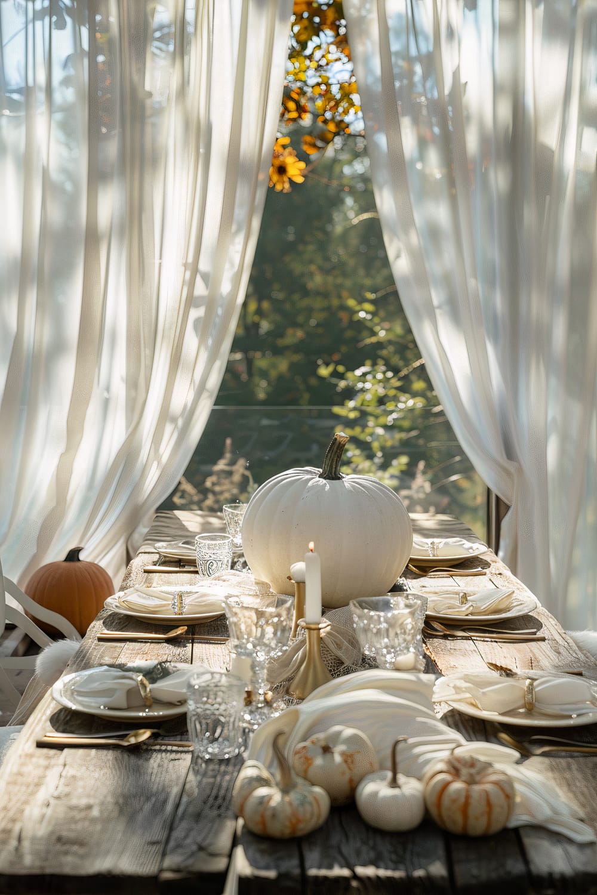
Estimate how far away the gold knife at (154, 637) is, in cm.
143.5
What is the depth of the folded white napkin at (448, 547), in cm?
201.4
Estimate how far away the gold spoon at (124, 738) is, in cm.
102.5
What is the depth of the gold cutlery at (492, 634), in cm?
146.5
